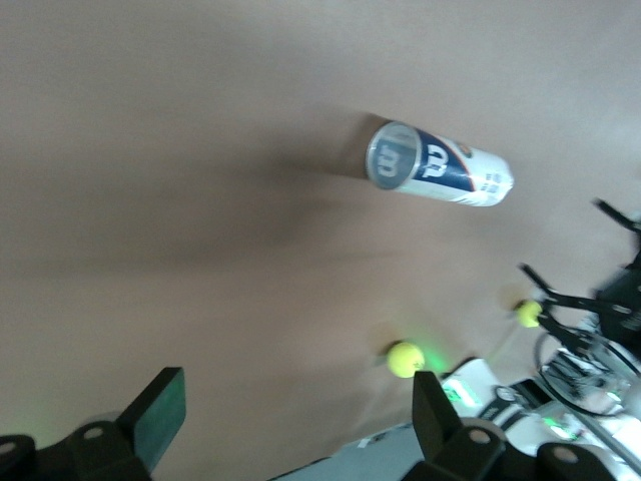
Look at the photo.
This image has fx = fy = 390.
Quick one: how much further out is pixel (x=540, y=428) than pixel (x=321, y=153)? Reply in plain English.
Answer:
Approximately 50.2 cm.
